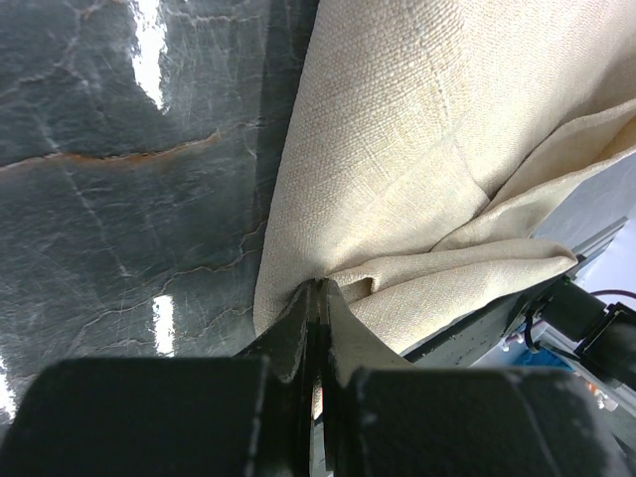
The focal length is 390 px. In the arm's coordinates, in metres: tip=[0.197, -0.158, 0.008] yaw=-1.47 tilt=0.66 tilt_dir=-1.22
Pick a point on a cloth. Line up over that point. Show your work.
Cloth: pixel (449, 119)
Where the gripper would land: (311, 280)
Error right in the image ≈ 0.051 m
Error up in the image ≈ 0.056 m
Image right, in the arm's axes = (cos(yaw), sin(yaw)) = (cos(-1.47), sin(-1.47)) = (0.101, -0.995)
Image up, in the arm's axes = (-sin(yaw), cos(yaw)) = (0.995, 0.101)
Move = error right × image right + error up × image up = 0.051 × (0.101, -0.995) + 0.056 × (0.995, 0.101) = (0.061, -0.045) m
Target = tip + move = (0.197, -0.158) + (0.061, -0.045) = (0.258, -0.203) m
Distance to move = √(0.061² + (-0.045)²) = 0.076 m
Lined up before moving (within 0.02 m)? 0.076 ≥ 0.02, so no
